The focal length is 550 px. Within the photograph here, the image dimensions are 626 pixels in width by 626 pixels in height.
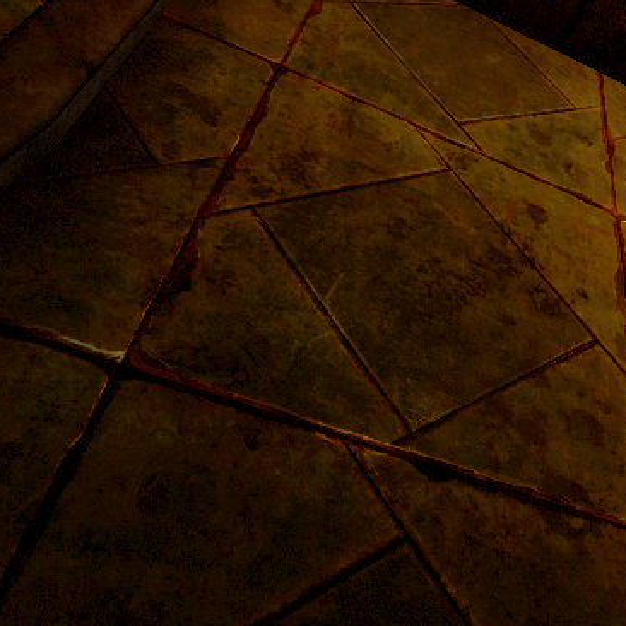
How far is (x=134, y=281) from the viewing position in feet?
3.72

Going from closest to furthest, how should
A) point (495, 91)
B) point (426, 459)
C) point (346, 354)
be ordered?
1. point (426, 459)
2. point (346, 354)
3. point (495, 91)

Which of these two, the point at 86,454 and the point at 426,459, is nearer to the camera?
the point at 86,454

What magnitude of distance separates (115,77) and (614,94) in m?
1.92

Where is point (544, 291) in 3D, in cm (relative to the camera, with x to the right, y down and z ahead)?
(63, -5, 144)

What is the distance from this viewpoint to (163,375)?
1023 mm

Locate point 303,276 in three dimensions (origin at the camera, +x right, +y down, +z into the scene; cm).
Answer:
(-2, -7, 126)

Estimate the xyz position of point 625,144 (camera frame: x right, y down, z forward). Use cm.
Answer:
(117, -62, 206)

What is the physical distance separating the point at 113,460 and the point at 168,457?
0.08 metres

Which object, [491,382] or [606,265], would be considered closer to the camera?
[491,382]

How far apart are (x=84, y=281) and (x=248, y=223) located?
382mm

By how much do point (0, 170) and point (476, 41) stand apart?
1759mm

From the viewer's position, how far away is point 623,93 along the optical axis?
232 cm

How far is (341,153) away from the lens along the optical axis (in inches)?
61.5

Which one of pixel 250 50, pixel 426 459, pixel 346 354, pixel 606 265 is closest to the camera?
pixel 426 459

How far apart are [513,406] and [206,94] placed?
111 cm

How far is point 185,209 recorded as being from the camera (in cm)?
129

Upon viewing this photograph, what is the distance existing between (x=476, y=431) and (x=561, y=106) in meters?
1.52

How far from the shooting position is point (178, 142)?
1.41 metres

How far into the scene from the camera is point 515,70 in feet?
7.06

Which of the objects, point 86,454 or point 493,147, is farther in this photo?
point 493,147

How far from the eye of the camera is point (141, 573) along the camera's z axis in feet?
2.65

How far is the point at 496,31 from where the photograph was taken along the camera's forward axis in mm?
2302
